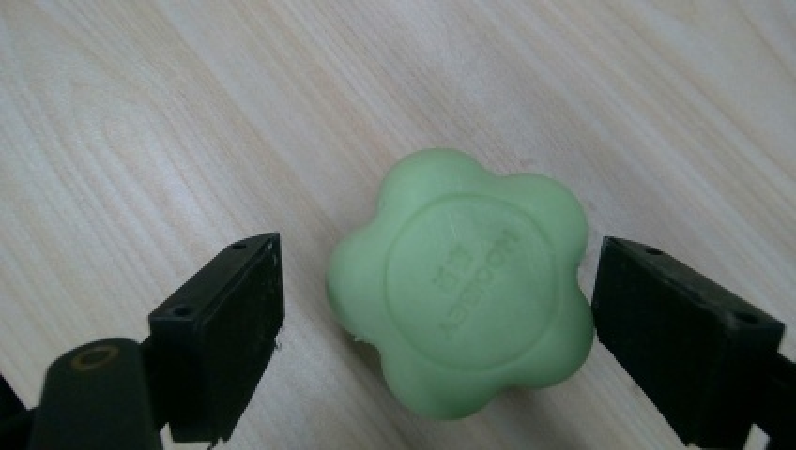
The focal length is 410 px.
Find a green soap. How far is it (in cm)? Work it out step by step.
Position in the image: (451, 276)
Opposite edges: (450, 151), (466, 415)
Size in pixels = sqrt((466 - 450)**2 + (415 - 151)**2) = 264 px
Physical size ~ 6.0 cm
Distance from the camera = focal length * physical size / size in pixels = 410 * 6.0 / 264 = 9.3 cm
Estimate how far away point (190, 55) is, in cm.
13.0
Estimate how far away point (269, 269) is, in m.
0.088
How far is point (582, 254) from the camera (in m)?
0.094
